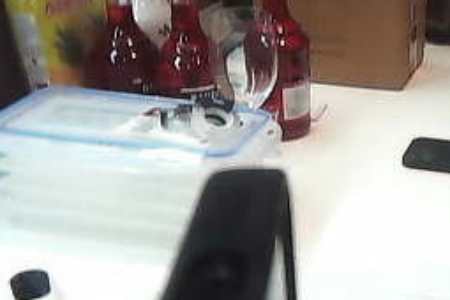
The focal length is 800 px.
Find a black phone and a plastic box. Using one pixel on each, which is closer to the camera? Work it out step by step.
Black phone: pixel (429, 152), depth: about 101.7 cm
Plastic box: pixel (83, 161), depth: about 80.7 cm
Comparison: 80.7 < 101.7
Answer: plastic box
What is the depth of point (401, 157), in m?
1.030
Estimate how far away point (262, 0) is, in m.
1.034
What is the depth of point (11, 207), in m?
0.869
